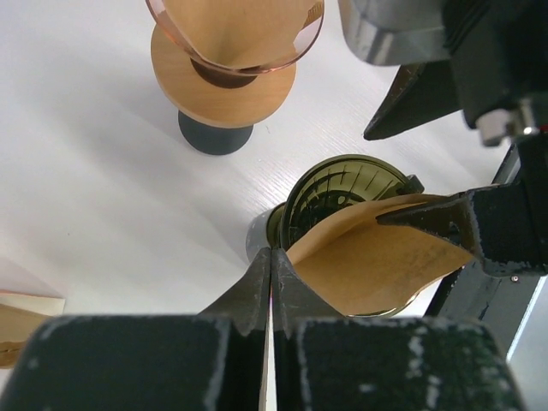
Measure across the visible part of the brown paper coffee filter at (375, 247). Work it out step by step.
Actual size ≈ 6.1 cm
Opposite edges: (353, 206), (405, 303)
Size in pixels = sqrt((405 - 353)^2 + (303 - 206)^2) = 110 px
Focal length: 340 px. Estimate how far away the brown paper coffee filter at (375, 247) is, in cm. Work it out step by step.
Distance from the camera = focal length * actual size / size in pixels = 340 * 6.1 / 110 = 18.9 cm
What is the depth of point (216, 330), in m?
0.03
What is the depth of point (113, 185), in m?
0.37
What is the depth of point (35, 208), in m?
0.35
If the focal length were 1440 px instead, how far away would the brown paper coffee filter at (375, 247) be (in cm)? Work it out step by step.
Distance from the camera = focal length * actual size / size in pixels = 1440 * 6.1 / 110 = 79.9 cm
